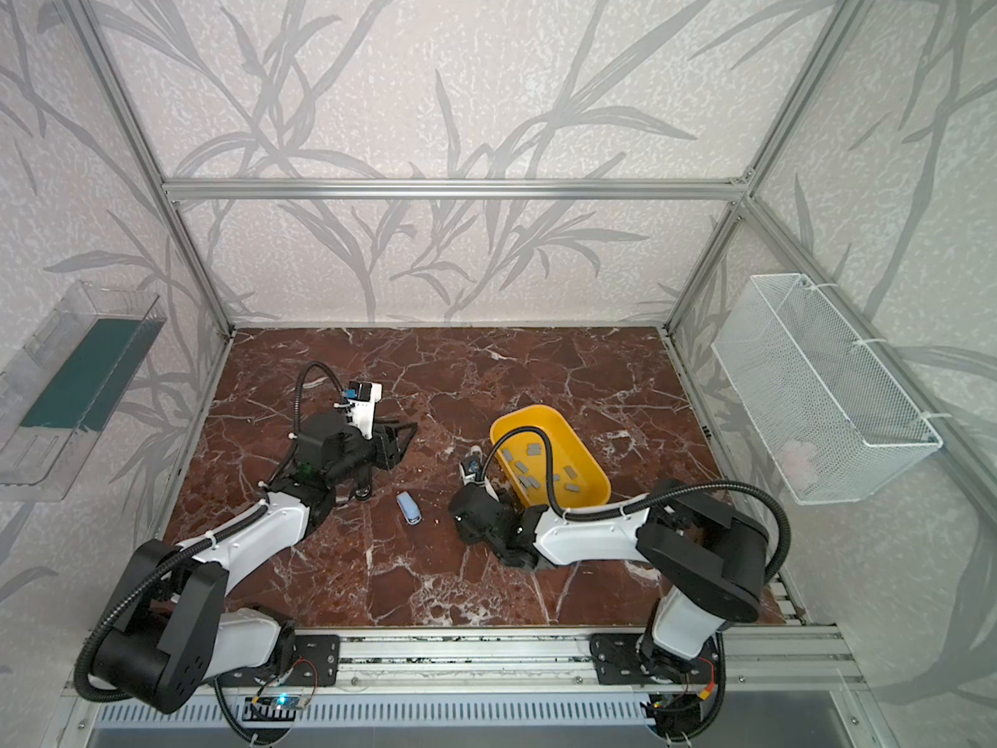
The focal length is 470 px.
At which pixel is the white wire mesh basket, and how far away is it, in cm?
(846, 440), 62.1 cm
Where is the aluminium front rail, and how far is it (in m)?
(754, 658), 0.773 m
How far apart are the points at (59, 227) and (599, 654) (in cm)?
108.4
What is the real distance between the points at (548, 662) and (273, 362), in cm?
86.1
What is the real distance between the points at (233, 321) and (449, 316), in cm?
58.0
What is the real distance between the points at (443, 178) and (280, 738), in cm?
100.9
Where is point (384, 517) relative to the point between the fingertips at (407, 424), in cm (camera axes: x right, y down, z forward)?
-4.8, 18.9, 6.3
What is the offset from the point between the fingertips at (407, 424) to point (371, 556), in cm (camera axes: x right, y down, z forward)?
-6.7, 24.6, 1.7
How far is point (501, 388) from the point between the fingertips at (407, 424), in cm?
34.3
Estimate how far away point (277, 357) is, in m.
1.178
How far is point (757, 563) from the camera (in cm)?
47.1
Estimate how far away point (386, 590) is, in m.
0.829
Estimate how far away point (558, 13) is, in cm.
75.6
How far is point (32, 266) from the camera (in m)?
0.678
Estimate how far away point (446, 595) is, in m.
0.823
